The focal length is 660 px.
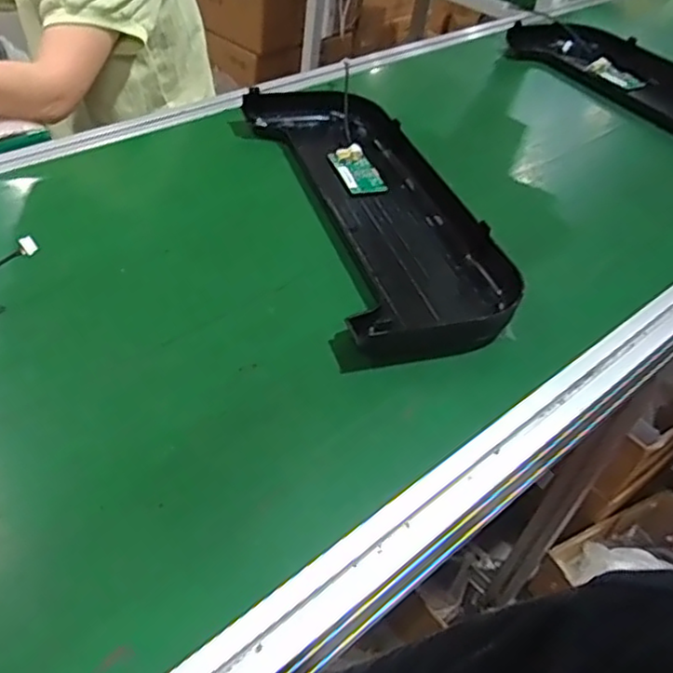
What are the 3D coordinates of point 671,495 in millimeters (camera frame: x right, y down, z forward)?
(645, 306, 1374)

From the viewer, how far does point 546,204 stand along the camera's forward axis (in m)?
0.879

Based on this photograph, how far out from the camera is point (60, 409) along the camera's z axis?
528mm

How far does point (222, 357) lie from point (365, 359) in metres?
0.132

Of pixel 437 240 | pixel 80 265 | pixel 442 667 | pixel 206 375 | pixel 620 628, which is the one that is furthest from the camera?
pixel 437 240

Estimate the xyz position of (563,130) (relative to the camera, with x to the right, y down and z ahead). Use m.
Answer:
(0.423, -0.390, 1.279)

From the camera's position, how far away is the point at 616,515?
132.8 centimetres

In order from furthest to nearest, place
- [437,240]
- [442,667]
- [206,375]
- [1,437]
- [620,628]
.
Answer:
[437,240] → [206,375] → [1,437] → [442,667] → [620,628]

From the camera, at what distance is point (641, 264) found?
0.812 meters

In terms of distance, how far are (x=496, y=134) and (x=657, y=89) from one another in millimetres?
343

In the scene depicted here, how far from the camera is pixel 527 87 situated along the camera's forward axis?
1.273m

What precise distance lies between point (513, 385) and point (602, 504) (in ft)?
2.587

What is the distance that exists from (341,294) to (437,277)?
0.354 feet

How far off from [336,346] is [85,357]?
22.9 cm

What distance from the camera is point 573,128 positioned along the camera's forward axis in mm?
1250

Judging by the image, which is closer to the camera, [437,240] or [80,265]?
[80,265]

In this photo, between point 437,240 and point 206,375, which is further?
point 437,240

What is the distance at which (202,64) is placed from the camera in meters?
1.062

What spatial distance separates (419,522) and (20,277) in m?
0.444

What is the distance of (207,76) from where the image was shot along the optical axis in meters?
1.078

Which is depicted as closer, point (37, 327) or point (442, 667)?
point (442, 667)

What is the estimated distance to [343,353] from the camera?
0.624m

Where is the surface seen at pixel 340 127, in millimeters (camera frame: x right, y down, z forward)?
(4, -301, 941)
